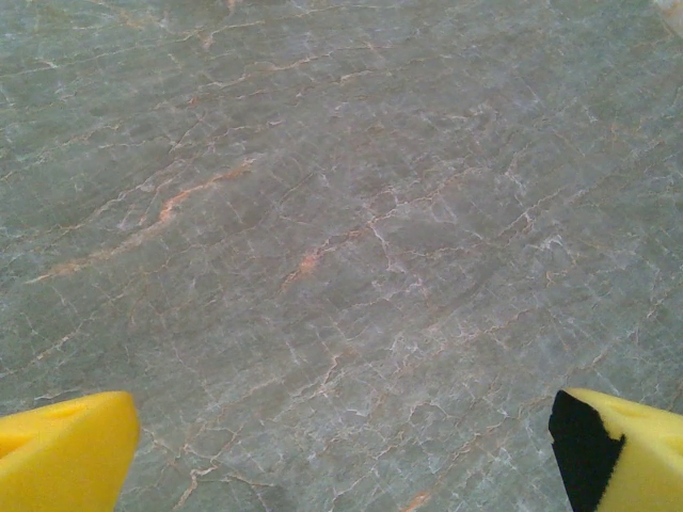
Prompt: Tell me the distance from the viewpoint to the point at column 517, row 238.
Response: 0.348 m.

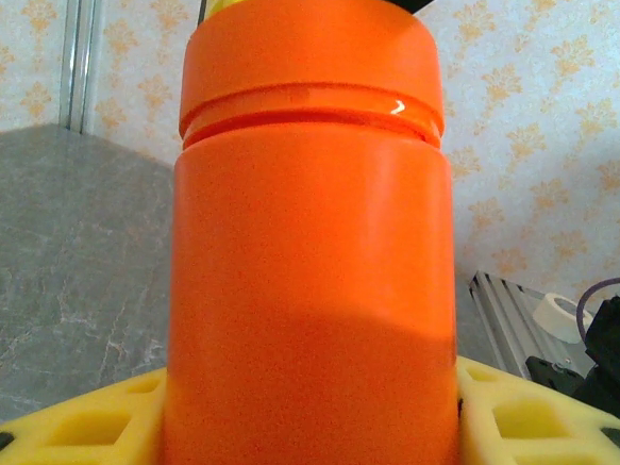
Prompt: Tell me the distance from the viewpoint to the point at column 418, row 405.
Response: 0.060 m.

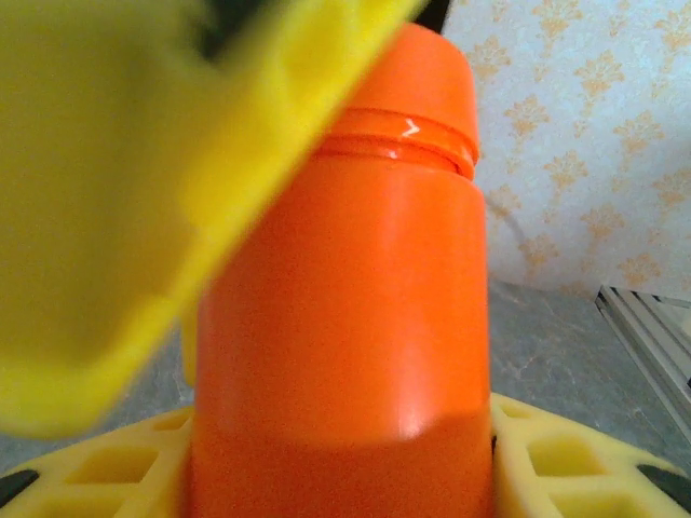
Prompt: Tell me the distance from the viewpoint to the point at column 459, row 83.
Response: 0.068 m.

